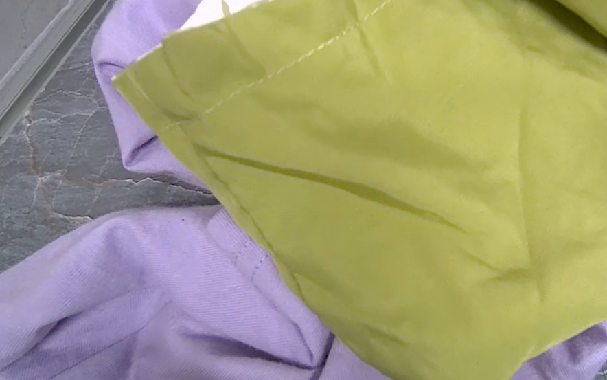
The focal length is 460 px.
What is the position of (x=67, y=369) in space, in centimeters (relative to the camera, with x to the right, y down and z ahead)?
(-7.5, 5.5, 16.2)

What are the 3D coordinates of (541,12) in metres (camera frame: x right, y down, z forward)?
(0.066, -0.046, 0.121)

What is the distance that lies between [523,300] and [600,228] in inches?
1.04

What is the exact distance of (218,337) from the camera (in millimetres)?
149

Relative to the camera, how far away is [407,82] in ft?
0.368

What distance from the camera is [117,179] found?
220mm

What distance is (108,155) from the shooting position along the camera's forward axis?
22.9 centimetres

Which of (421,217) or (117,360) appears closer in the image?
(421,217)

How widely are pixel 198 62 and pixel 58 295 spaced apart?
87 millimetres

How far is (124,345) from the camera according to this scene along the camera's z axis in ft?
0.559

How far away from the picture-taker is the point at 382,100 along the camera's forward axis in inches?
4.32

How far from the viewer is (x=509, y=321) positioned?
9.8 cm

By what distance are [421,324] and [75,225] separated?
0.162 metres

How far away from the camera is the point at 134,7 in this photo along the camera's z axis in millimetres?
204

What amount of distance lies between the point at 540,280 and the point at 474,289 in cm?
1.6

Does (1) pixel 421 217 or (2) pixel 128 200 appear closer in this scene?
(1) pixel 421 217

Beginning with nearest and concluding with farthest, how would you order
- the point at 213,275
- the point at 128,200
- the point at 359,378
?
1. the point at 359,378
2. the point at 213,275
3. the point at 128,200

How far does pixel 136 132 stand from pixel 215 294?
0.089 metres

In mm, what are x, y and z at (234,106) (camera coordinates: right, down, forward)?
(-14, -17, 103)

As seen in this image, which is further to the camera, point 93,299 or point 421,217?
point 93,299

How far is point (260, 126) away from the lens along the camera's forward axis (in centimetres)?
10.3

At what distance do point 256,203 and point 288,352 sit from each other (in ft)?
0.156

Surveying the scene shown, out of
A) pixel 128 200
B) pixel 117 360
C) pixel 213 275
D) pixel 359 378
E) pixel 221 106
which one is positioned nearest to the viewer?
pixel 221 106
